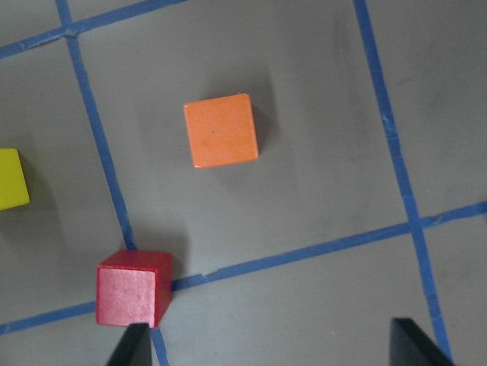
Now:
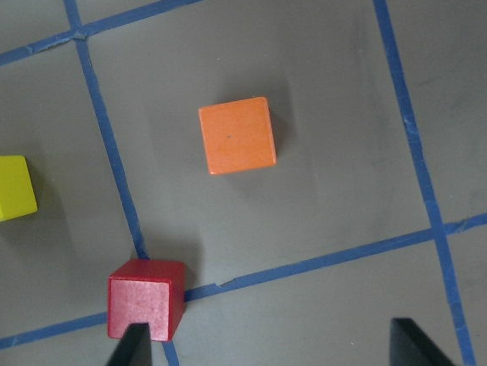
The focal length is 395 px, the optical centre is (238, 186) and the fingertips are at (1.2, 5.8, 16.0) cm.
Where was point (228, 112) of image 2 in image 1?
[212, 108]
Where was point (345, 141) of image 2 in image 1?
[326, 137]
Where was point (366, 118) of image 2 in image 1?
[347, 115]
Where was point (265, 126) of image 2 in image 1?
[248, 122]
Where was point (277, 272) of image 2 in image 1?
[260, 263]
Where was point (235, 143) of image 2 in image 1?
[219, 138]
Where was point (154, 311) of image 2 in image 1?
[141, 298]
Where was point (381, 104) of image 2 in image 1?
[361, 102]
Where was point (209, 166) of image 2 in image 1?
[193, 159]
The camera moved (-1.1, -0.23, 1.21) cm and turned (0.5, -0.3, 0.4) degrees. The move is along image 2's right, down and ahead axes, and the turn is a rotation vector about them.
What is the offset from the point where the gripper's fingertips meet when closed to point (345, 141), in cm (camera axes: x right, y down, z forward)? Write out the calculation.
Same point in image 1: (326, 137)
Lens distortion: small
Without the rotation = (326, 137) rotated by (-0.5, 0.3, -0.4) degrees = (328, 140)
Shift in x = 328 - 345 = -17 px
Pixels from centre = 328 - 238 = 90 px
Depth = (focal length * move right - pixels from centre * move ahead) / shift = (395 * (-1.1) - 90 * 1.21) / (-17) = (-434.5 - 108.9) / (-17) = -543.4 / (-17) = 32.0 cm
Right of the camera = (x - centre x) * depth / focal length = (345 - 238) * 32.0 / 395 = 8.7 cm
Down from the camera = (y - centre y) * depth / focal length = (141 - 186) * 32.0 / 395 = -3.6 cm
Offset = (right, down, depth) - fingertips = (8.7, -3.6, 32.0) - (1.2, 5.8, 16.0) = (7.5, -9.4, 16.0) cm
Is that point where the fingertips would close? no
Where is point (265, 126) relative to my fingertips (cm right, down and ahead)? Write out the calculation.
Same point in image 1: (248, 122)
Lens distortion: small, but the point shifts too little to triangulate reliably
Depth by eye ≈ 27.6 cm
Right of the camera = (x - centre x) * depth / focal length = (265 - 238) * 27.6 / 395 = 1.9 cm
Down from the camera = (y - centre y) * depth / focal length = (126 - 186) * 27.6 / 395 = -4.2 cm
Offset = (right, down, depth) - fingertips = (1.9, -4.2, 27.6) - (1.2, 5.8, 16.0) = (0.7, -10.0, 11.6) cm
Is that point where the fingertips would close? no
